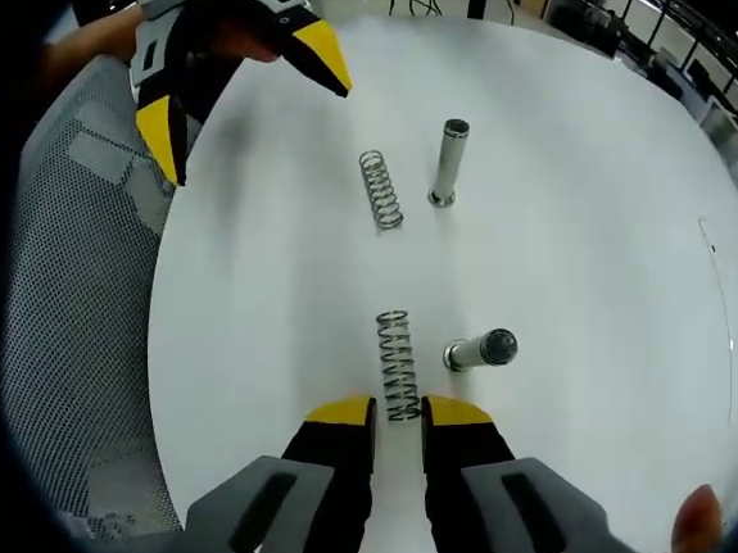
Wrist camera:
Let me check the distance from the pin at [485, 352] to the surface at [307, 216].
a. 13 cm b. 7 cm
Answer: a
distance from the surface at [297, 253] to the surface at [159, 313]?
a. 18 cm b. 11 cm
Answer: b
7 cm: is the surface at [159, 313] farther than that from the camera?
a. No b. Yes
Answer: b
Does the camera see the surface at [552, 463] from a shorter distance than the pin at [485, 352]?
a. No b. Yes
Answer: a
